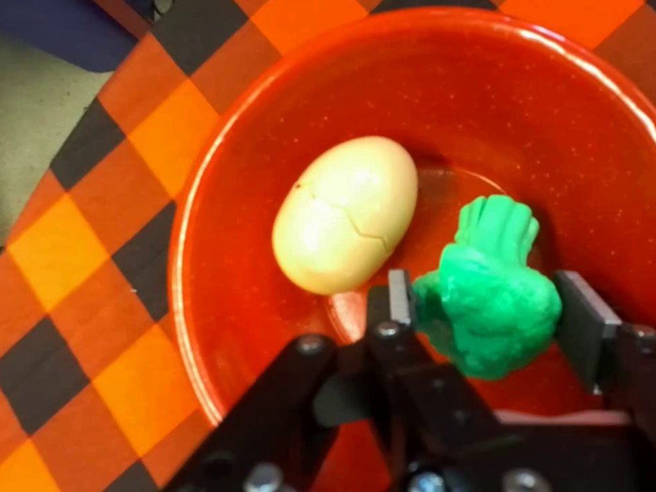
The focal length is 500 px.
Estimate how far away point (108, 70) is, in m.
1.052
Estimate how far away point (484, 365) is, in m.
0.153
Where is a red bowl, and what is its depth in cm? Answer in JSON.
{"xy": [456, 61], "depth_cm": 15.8}
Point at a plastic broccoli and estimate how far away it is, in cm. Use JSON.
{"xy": [496, 307], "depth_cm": 14.5}
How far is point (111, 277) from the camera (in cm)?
23.1
